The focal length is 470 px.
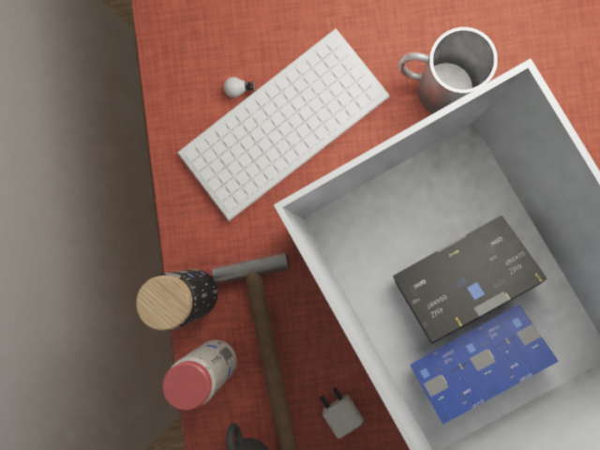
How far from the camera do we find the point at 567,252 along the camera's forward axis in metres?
0.610

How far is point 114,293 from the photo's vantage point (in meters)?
1.125

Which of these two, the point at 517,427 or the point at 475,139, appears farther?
the point at 475,139

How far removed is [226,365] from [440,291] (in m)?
0.307

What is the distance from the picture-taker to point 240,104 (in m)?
0.711

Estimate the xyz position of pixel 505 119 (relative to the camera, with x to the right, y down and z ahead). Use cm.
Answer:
(25.6, -13.2, 57.7)

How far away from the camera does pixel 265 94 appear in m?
0.707

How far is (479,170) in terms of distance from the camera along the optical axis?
0.680 m

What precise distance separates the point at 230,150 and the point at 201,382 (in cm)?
32.9

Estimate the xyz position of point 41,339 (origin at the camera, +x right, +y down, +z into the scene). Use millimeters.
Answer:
(-454, 202, 854)

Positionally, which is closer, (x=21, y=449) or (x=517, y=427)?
(x=517, y=427)

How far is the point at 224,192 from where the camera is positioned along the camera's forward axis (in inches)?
27.75

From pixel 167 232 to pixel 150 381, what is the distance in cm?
67.0

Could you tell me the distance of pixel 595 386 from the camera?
60.2 centimetres

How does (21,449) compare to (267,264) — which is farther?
(21,449)

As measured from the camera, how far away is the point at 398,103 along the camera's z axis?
0.699 metres

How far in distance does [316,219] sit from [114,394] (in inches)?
26.78

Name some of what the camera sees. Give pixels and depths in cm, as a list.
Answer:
- box [483, 364]: 61.8 cm
- bulb [237, 86]: 70.0 cm
- keyboard [283, 125]: 69.9 cm
- plug [341, 414]: 66.7 cm
